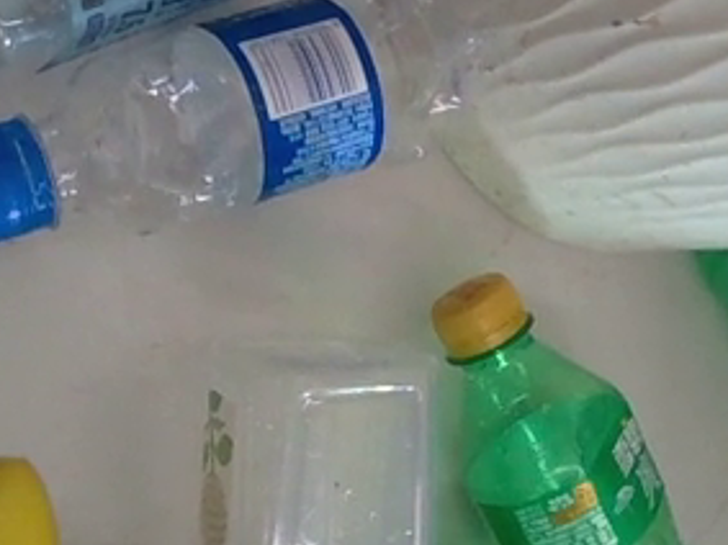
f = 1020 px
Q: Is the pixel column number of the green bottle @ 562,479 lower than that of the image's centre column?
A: no
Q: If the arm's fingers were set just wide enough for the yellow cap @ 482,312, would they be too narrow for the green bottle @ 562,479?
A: yes
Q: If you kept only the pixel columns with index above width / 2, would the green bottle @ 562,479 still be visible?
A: yes
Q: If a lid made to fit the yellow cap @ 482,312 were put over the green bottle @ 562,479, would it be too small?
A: yes
